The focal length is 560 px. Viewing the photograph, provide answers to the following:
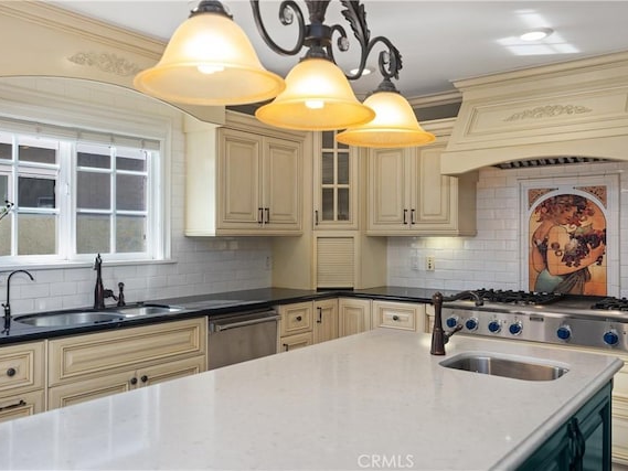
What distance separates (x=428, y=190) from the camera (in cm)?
440

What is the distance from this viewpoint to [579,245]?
3.99 meters

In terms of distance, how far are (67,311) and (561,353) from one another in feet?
8.74

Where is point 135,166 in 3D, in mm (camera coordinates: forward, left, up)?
(3959, 1260, 490)

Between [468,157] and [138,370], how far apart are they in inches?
101

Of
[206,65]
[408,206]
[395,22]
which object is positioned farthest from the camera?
[408,206]

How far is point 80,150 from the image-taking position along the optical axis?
360 centimetres

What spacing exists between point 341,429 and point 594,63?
3.18 m

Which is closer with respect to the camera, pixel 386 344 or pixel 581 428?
pixel 581 428

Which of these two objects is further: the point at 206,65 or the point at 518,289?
the point at 518,289

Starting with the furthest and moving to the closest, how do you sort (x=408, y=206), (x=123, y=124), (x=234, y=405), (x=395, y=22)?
(x=408, y=206) > (x=123, y=124) > (x=395, y=22) > (x=234, y=405)

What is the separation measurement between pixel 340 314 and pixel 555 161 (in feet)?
6.39

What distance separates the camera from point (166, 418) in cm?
150

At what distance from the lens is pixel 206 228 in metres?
3.98

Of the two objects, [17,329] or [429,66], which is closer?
[17,329]

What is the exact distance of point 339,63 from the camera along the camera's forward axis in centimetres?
373

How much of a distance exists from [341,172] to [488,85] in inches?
51.9

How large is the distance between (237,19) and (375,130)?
1.38 meters

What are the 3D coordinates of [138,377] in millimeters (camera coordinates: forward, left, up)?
(3034, 948, -769)

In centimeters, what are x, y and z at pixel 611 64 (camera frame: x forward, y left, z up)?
(355, -187, 108)

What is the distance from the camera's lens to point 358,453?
4.16ft

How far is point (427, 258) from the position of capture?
4.74 m

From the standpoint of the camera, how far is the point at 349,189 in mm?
4626
